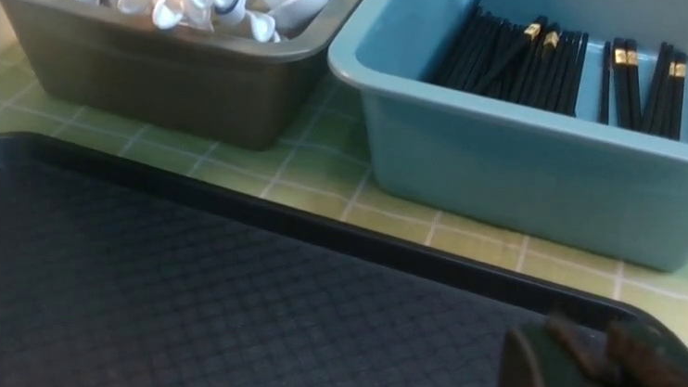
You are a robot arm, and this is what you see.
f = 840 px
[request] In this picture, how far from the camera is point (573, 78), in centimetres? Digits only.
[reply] 54.7
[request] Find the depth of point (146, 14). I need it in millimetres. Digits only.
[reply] 426
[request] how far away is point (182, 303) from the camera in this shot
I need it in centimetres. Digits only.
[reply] 39.8
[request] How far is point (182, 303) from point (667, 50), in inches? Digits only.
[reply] 15.1
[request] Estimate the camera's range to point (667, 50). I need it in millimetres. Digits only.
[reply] 590
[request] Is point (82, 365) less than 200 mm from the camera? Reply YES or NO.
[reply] NO
